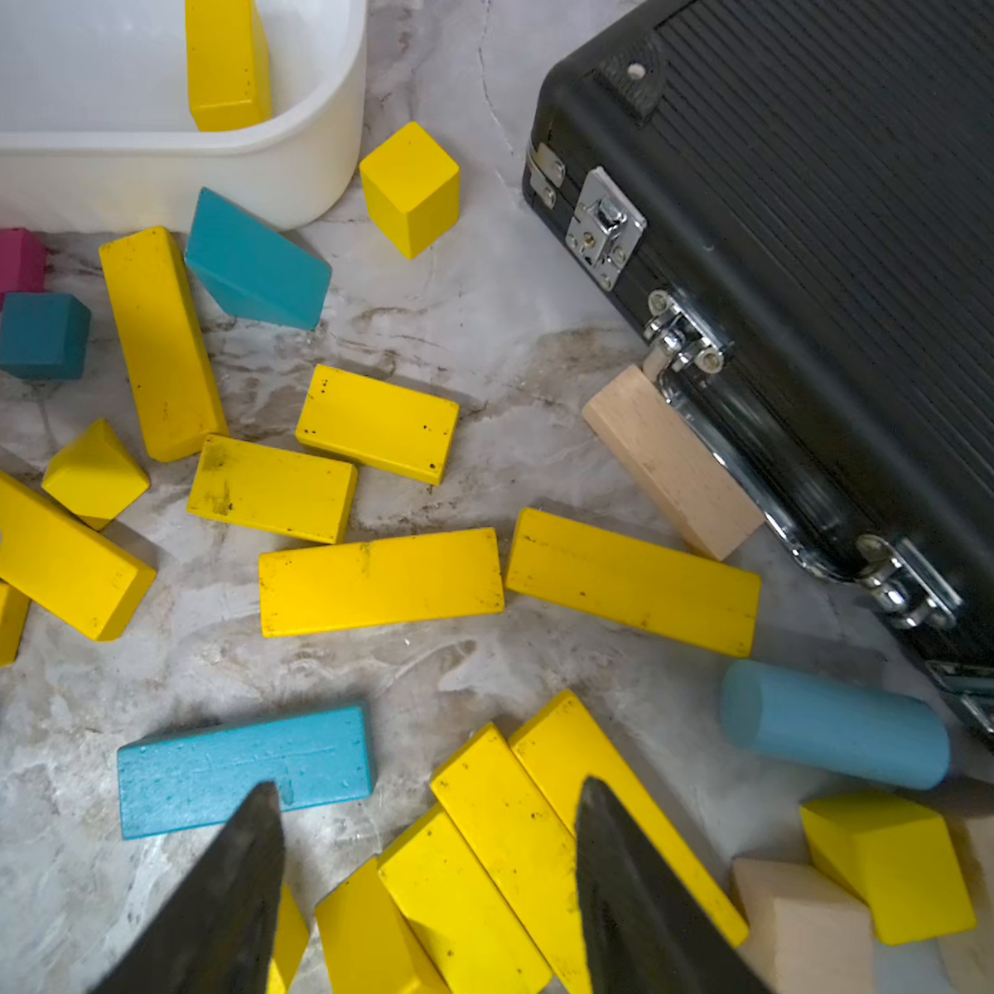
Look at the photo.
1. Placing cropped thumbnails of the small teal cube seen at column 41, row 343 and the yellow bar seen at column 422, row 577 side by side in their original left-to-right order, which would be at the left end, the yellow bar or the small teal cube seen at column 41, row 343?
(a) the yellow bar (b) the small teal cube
(b)
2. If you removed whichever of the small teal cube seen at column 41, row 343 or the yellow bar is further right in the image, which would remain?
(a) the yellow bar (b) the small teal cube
(b)
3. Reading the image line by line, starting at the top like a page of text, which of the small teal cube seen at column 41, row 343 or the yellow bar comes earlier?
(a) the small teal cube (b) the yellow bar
(a)
